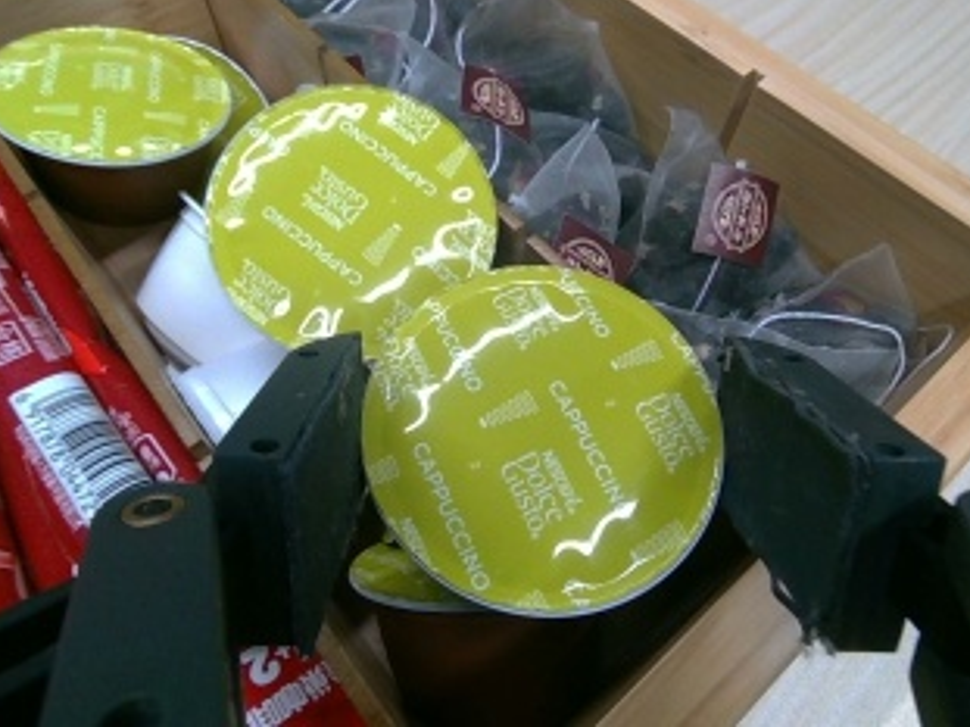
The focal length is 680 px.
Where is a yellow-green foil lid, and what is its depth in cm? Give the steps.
Position in the image: (544, 422)
Edge pixels: (463, 283), (622, 602)
Span in pixels = sqrt((622 - 463)^2 + (602 - 283)^2) = 356 px
True span: about 4.6 cm
Distance from the camera = focal length * true span / span in pixels = 680 * 4.6 / 356 = 8.8 cm
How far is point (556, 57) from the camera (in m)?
0.172
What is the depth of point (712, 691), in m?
0.092
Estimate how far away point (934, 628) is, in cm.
6.5
